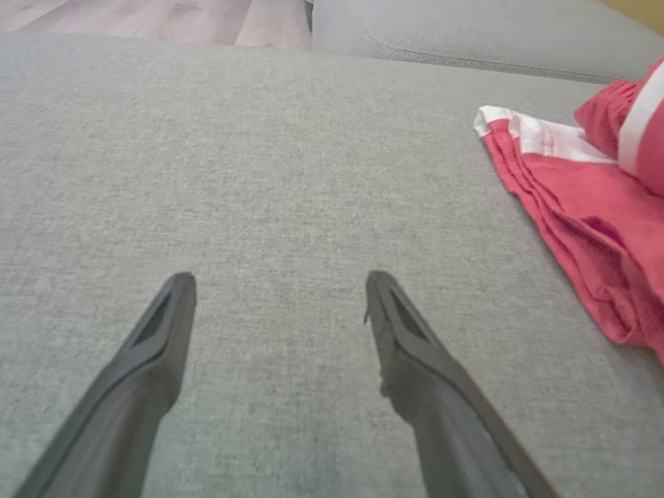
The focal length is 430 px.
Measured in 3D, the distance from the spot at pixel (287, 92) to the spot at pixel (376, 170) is 98 mm.
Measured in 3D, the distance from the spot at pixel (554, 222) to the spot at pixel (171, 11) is 1893 mm.
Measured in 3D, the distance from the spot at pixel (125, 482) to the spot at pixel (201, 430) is 53 mm.
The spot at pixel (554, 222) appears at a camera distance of 194 mm.
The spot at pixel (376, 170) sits 214 mm from the camera.
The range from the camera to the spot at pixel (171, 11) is 1660 mm.
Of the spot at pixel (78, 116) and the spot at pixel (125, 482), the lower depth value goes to the spot at pixel (125, 482).
